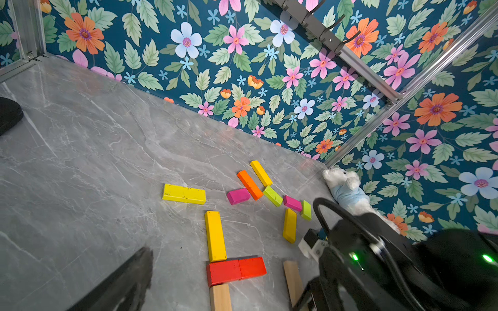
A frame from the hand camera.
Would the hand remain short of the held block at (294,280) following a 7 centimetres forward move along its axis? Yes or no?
yes

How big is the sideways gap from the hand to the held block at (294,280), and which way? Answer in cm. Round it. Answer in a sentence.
The left-right offset of the held block at (294,280) with respect to the end effector is 11 centimetres to the right.

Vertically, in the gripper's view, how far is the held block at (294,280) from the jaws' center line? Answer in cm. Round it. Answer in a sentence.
Seen from the wrist camera, the held block at (294,280) sits off the gripper axis vertically, at 29 centimetres down.

